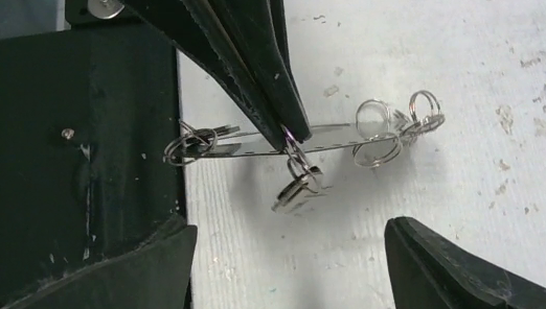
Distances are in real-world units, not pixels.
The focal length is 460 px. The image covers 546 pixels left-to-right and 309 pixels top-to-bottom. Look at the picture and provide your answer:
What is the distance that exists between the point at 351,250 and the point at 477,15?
20.2 centimetres

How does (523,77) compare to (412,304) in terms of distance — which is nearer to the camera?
(412,304)

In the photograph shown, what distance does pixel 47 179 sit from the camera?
0.320 meters

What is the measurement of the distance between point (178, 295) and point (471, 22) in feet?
0.997

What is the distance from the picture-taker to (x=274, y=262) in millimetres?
290

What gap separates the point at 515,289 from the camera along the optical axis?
0.269 ft

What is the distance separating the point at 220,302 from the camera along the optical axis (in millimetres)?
285

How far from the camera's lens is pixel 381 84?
32.5cm

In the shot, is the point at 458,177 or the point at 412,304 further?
the point at 458,177

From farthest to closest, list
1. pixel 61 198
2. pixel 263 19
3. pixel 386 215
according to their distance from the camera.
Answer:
pixel 61 198, pixel 386 215, pixel 263 19

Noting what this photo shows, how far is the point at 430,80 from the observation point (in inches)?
12.71

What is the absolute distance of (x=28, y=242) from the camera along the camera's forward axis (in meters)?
0.307

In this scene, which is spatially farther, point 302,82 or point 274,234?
point 302,82

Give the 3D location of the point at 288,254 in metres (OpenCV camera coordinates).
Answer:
(0.010, 0.065, 0.291)

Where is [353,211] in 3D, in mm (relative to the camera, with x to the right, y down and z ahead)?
(53, 38, 297)

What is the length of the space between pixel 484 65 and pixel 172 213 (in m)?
0.245

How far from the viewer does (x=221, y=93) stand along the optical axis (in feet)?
1.094

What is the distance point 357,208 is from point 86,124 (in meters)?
0.200

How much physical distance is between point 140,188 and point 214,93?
0.280 feet

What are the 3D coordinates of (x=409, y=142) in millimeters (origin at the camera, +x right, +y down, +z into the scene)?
(94, -8, 309)

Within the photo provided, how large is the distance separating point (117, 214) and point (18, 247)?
6.8 cm

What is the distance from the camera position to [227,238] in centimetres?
29.8

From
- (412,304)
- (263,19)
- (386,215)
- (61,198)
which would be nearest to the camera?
(412,304)
